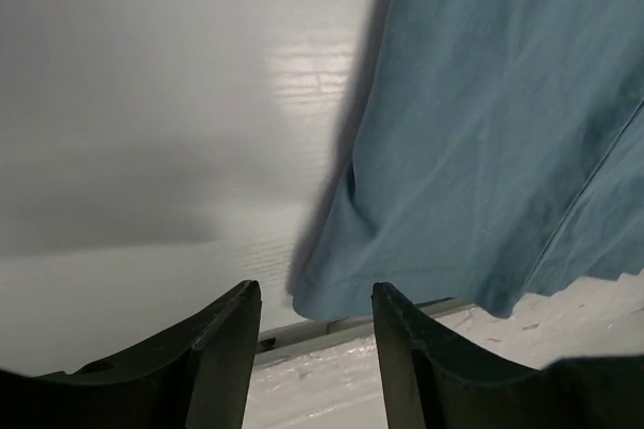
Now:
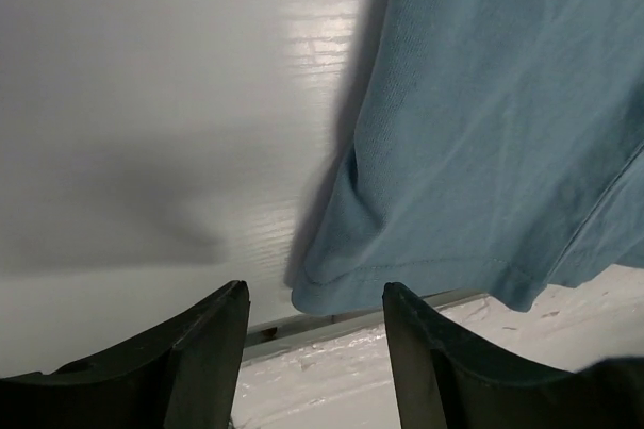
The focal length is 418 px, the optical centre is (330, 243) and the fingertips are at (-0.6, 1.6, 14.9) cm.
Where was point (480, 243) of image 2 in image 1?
[463, 253]
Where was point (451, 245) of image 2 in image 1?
[438, 255]
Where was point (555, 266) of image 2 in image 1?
[530, 275]
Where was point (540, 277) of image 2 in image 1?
[517, 285]
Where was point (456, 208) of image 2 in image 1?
[441, 220]
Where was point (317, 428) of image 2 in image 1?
out of view
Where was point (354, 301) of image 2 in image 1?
[351, 307]
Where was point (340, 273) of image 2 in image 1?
[338, 278]
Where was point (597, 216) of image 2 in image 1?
[565, 229]
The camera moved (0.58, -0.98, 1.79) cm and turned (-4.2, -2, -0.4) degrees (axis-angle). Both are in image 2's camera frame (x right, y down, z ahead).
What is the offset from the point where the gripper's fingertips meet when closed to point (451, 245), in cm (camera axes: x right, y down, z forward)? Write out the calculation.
Match in image 1: (438, 255)
Lens distortion: small
Corrected for the turn = (438, 255) rotated by (4.2, 2, 0.4) degrees = (454, 225)
Parallax in y = 225 - 245 = -20 px
Pixels from centre = 225 - 243 = -18 px
Depth = (focal length * move down - pixels from centre * move ahead) / parallax = (418 * (-0.98) - (-18) * 1.79) / (-20) = (-409.64 - (-32.22)) / (-20) = -377.42 / (-20) = 18.9 cm
Right of the camera = (x - centre x) * depth / focal length = (451 - 330) * 18.9 / 418 = 5.5 cm
Down from the camera = (y - centre y) * depth / focal length = (245 - 243) * 18.9 / 418 = 0.1 cm
From the fingertips = (right, down, depth) - fingertips = (5.5, 0.1, 18.9) - (-0.6, 1.6, 14.9) = (6.1, -1.5, 4.0) cm
Would closing now pinch that exact spot? no
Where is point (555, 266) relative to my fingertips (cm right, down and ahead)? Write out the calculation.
Match in image 1: (530, 275)
Lens distortion: small
Corrected for the turn = (530, 275) rotated by (4.2, 2, 0.4) degrees = (547, 246)
Parallax in y = 246 - 266 = -20 px
Pixels from centre = 246 - 243 = 3 px
Depth = (focal length * move down - pixels from centre * move ahead) / parallax = (418 * (-0.98) - 3 * 1.79) / (-20) = (-409.64 - 5.37) / (-20) = -415.01 / (-20) = 20.8 cm
Right of the camera = (x - centre x) * depth / focal length = (555 - 330) * 20.8 / 418 = 11.2 cm
Down from the camera = (y - centre y) * depth / focal length = (266 - 243) * 20.8 / 418 = 1.1 cm
From the fingertips = (right, down, depth) - fingertips = (11.2, 1.1, 20.8) - (-0.6, 1.6, 14.9) = (11.8, -0.5, 5.9) cm
Would closing now pinch that exact spot? no
